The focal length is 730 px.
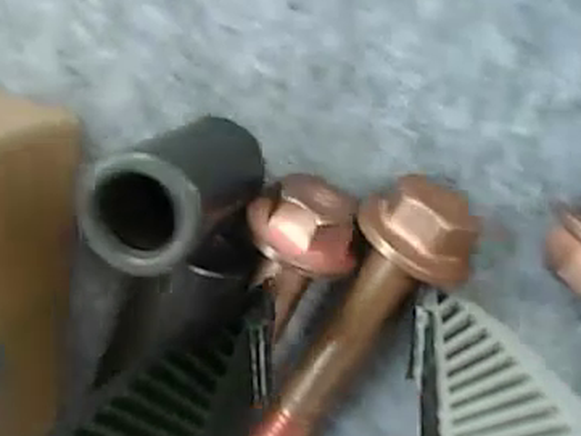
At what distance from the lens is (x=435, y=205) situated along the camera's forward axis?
112 mm

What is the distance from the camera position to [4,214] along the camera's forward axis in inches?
4.40

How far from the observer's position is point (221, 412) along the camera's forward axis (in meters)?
0.10

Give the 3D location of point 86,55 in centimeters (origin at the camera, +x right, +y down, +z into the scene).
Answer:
(-3.6, -2.9, 12.9)

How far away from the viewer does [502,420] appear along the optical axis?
95 mm

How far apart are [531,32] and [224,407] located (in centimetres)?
7.3

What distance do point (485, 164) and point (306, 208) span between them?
0.03 meters

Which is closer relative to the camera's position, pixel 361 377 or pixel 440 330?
pixel 440 330

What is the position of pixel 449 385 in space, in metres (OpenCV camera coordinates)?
(0.022, 0.023, 0.102)

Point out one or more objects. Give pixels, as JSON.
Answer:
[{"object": "black sleeve", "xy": [161, 198]}]

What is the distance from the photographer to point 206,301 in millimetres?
118

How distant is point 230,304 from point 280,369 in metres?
0.02

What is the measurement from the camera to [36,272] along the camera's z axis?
0.12 metres

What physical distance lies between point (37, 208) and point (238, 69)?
4.1cm

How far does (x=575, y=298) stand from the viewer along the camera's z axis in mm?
122

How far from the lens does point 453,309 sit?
115 mm
